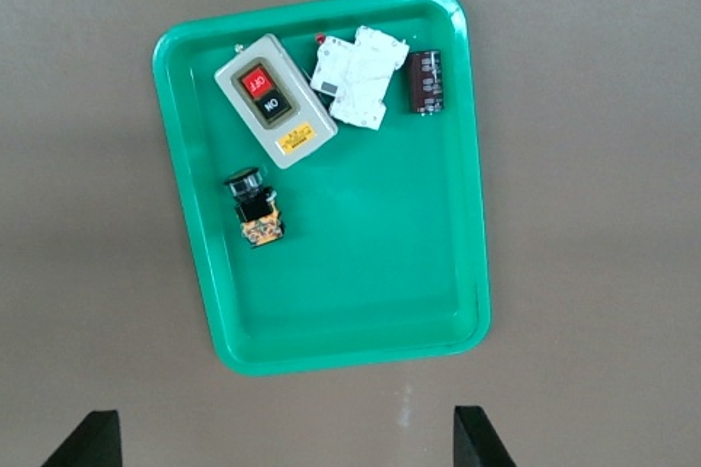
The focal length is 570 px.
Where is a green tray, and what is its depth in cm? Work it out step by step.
Pixel: (377, 275)
Endpoints: (304, 4), (349, 363)
Span in pixels = sqrt((349 - 304)^2 + (363 - 4)^2) = 362 px
True span: about 33.1 cm
Distance = focal length * true span / span in pixels = 570 * 33.1 / 362 = 52.1 cm
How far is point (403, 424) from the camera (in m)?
0.59
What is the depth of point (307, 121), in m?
0.46
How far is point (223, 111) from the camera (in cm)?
50.5
